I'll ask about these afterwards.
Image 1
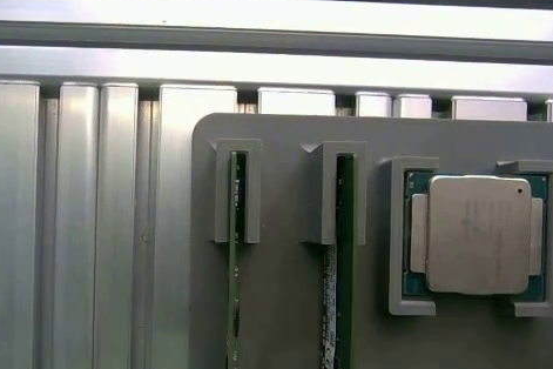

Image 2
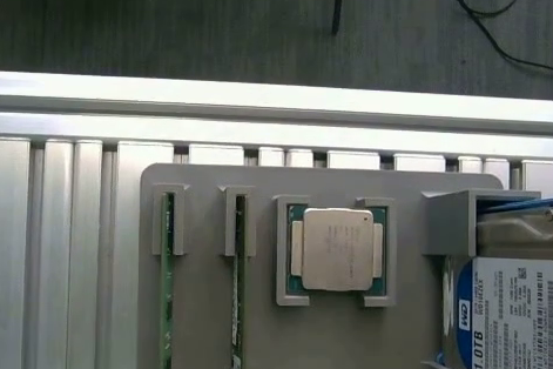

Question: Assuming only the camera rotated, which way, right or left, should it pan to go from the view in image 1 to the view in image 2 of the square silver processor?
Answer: right

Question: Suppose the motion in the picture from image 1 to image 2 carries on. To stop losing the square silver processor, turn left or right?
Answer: left

